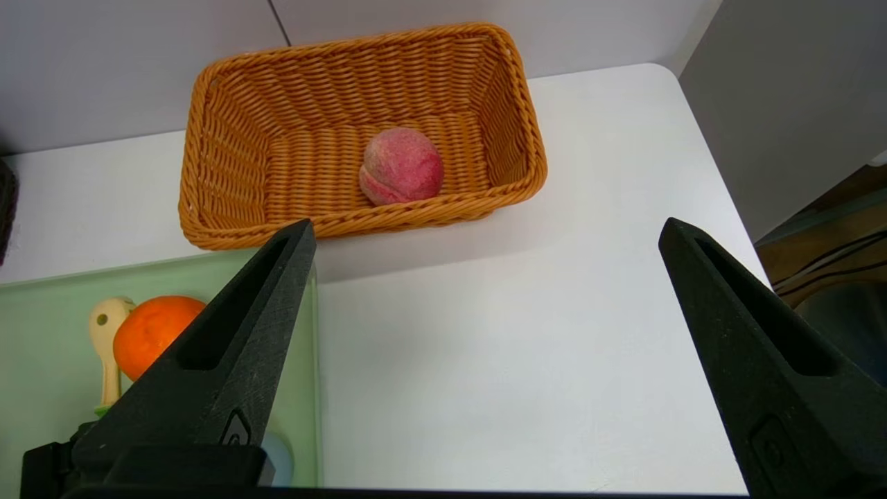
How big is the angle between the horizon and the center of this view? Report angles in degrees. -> 65 degrees
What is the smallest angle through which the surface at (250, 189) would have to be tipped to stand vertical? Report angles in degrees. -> 25 degrees
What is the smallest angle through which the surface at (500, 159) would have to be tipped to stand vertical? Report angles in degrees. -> 18 degrees
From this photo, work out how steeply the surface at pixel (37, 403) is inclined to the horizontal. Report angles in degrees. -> 0 degrees
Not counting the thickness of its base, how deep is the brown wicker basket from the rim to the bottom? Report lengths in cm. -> 7.9 cm
